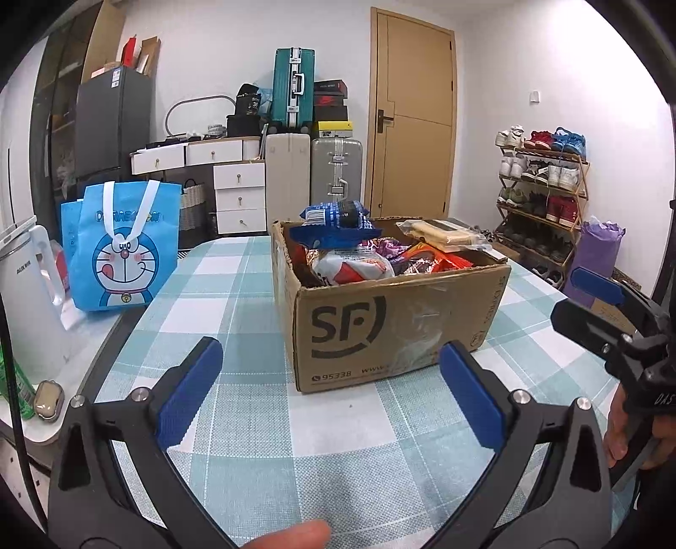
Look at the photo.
Locate a blue Doraemon bag and estimate the distance from the camera (m).
(121,249), 0.407 m
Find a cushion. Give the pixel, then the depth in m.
not in the image
Depth estimate for the spot at pixel (368,381), please.
~0.235 m
Where in the image do you see the shoe rack, and how far from the camera (in m)?
(545,194), 1.321 m
Locate a pale wafer pack and estimate the distance from the camera (m).
(444,232), 0.263 m
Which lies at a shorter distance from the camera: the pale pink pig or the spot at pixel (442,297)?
no pale pink pig visible
Compare the depth of the spot at pixel (210,343) and the spot at pixel (237,221). Which is farther?
the spot at pixel (237,221)
